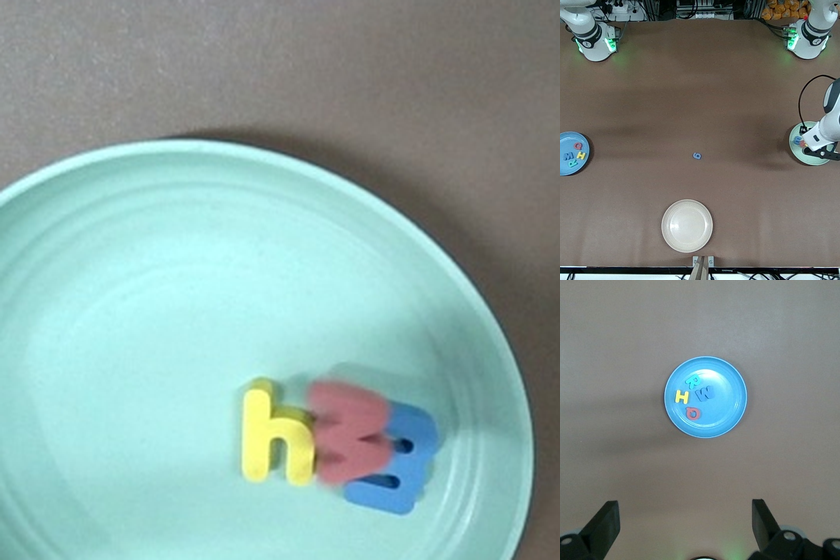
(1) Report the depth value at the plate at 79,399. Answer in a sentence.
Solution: The estimated depth of the plate at 79,399 from the camera is 26.2 centimeters.
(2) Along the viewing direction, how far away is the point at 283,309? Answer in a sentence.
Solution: The image puts the point at 283,309 at a depth of 24.3 centimeters.
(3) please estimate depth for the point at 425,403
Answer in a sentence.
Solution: The point at 425,403 lies at roughly 24.5 centimeters from the camera.
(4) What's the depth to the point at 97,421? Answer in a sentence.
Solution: In this image, the depth of the point at 97,421 is roughly 26.4 centimeters.
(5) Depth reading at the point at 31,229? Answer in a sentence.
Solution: The distance between the lens and the point at 31,229 is 23.6 centimeters.
